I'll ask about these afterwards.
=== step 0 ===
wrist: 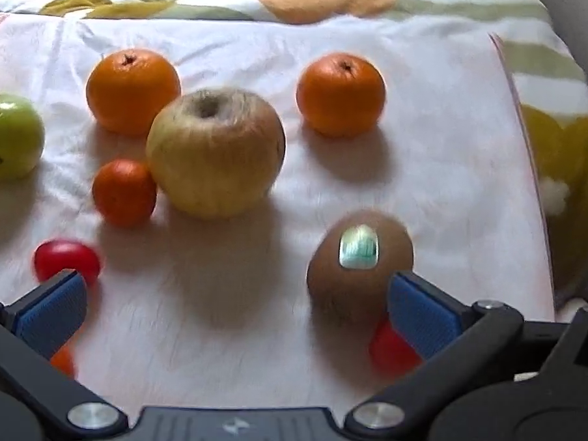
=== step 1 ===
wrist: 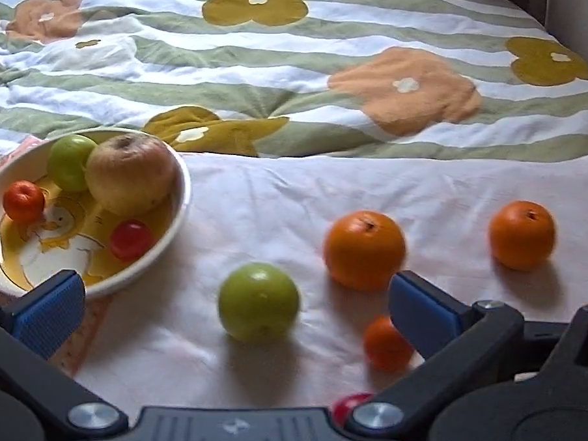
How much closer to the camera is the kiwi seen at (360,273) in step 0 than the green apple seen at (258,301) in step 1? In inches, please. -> 3.2
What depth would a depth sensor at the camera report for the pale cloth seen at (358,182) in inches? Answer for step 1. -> 16.7
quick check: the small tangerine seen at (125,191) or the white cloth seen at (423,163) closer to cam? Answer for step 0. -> small tangerine
